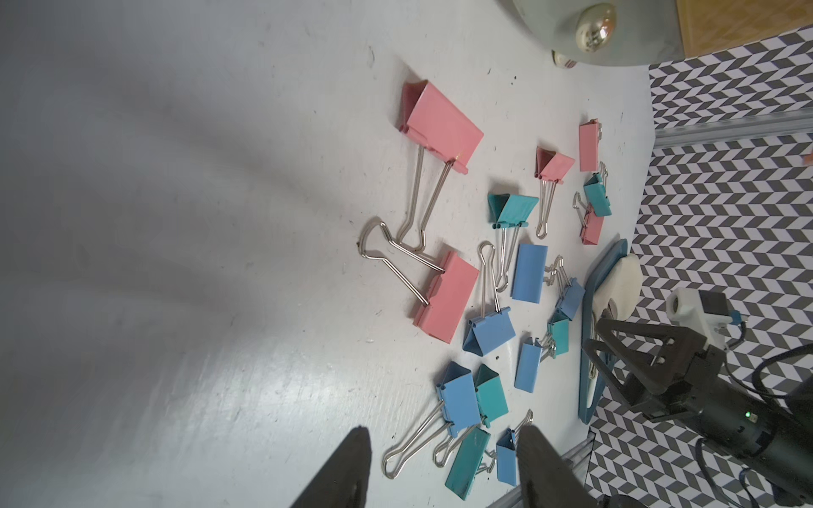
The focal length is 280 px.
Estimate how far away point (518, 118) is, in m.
0.243
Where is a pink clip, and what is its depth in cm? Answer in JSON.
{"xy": [436, 125], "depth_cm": 15.7}
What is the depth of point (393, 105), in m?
0.150
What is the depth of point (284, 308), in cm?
12.6
